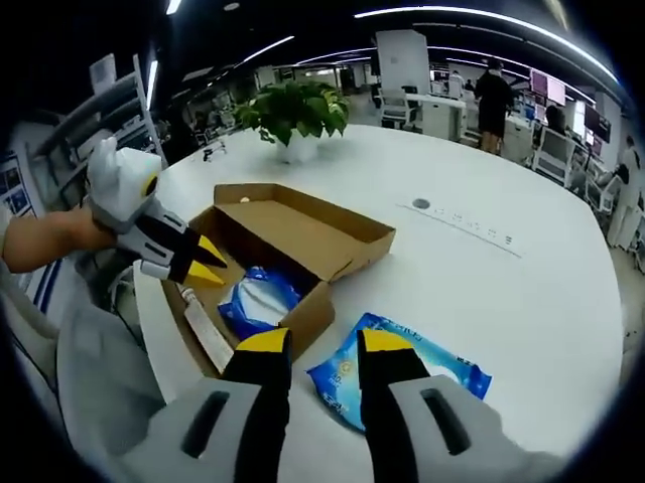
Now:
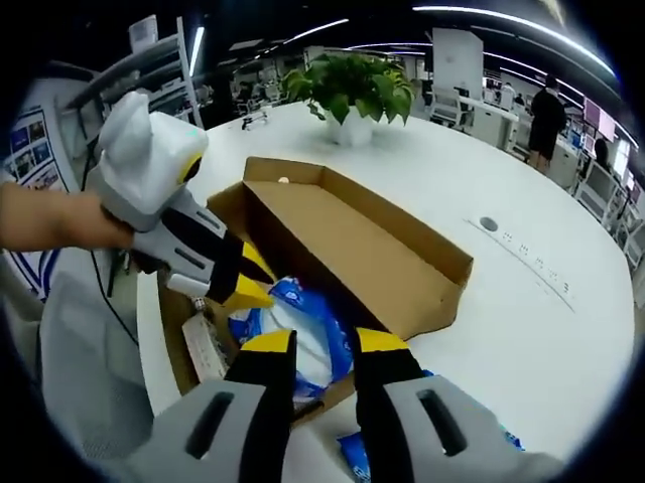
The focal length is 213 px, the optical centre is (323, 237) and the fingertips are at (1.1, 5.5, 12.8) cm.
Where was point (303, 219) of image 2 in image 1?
[261, 224]
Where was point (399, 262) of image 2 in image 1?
[336, 242]
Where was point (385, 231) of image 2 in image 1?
[328, 225]
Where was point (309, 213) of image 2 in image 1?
[266, 220]
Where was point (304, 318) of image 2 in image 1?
[268, 287]
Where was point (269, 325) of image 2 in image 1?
[247, 298]
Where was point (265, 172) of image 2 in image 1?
[230, 196]
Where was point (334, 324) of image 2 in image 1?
[290, 287]
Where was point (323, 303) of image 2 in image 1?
[280, 276]
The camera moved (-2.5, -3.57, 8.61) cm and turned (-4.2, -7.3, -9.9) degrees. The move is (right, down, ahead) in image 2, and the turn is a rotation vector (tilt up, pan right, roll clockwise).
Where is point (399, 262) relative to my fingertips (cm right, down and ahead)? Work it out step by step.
In image 1: (336, 242)
Lens distortion: too large to triangulate
Depth ≈ 22.5 cm
Right of the camera ≈ 8.5 cm
Down from the camera ≈ 2.7 cm
From the fingertips = (right, down, depth) − fingertips = (8.5, 2.7, 22.5) − (1.1, 5.5, 12.8) = (7.4, -2.8, 9.7) cm
If I closed now, would that point be between the fingertips? no
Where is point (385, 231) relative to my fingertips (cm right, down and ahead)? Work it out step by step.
In image 1: (328, 225)
Lens distortion: too large to triangulate
Depth ≈ 29.2 cm
Right of the camera ≈ 8.8 cm
Down from the camera ≈ -0.8 cm
From the fingertips = (right, down, depth) − fingertips = (8.8, -0.8, 29.2) − (1.1, 5.5, 12.8) = (7.7, -6.3, 16.4) cm
If I closed now, would that point be between the fingertips? no
